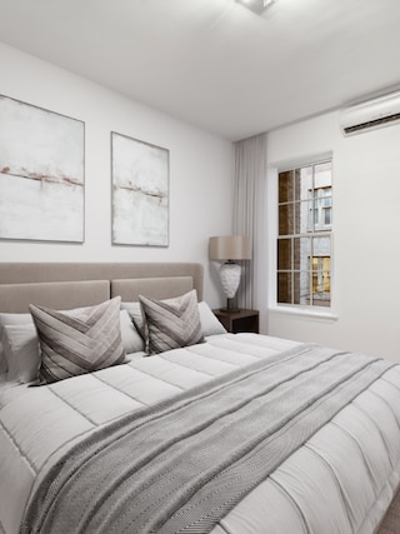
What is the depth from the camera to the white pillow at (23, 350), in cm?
201.6
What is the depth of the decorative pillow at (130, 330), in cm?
255.2
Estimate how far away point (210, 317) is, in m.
3.037
